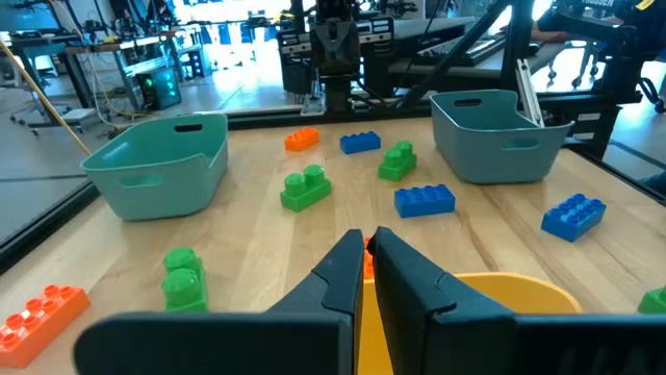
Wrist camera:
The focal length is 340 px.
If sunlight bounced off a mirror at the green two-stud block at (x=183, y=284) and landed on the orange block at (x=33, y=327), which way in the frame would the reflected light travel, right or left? Left
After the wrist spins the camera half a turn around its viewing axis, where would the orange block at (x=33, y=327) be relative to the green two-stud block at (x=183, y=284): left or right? Right
